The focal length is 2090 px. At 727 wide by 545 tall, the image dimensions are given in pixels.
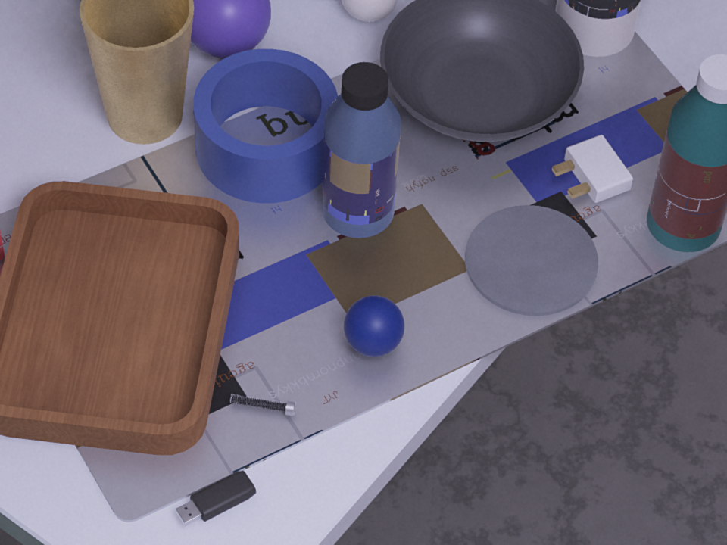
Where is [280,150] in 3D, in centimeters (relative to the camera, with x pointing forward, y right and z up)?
(140.6, -5.6, 8.2)

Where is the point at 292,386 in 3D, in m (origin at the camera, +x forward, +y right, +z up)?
(1.352, -0.046, -0.074)

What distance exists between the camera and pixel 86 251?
140.6cm

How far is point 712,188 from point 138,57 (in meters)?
0.388

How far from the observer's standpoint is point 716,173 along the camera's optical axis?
1.359m

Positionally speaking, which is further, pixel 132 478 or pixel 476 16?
pixel 476 16

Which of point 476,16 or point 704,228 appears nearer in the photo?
point 704,228

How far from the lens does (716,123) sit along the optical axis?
133.0 cm

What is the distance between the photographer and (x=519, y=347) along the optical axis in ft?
8.063

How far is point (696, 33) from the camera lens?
1551 mm

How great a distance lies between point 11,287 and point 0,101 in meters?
0.181

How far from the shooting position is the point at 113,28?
1445mm

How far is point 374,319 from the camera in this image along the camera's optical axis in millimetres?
1339

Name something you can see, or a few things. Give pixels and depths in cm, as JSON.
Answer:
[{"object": "bottle", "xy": [360, 154], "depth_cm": 135.2}]

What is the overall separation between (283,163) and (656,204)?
0.253 metres

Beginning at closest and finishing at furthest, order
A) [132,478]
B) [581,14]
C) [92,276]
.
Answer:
1. [132,478]
2. [92,276]
3. [581,14]

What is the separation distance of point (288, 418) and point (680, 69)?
0.417 m

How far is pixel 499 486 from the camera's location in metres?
2.346
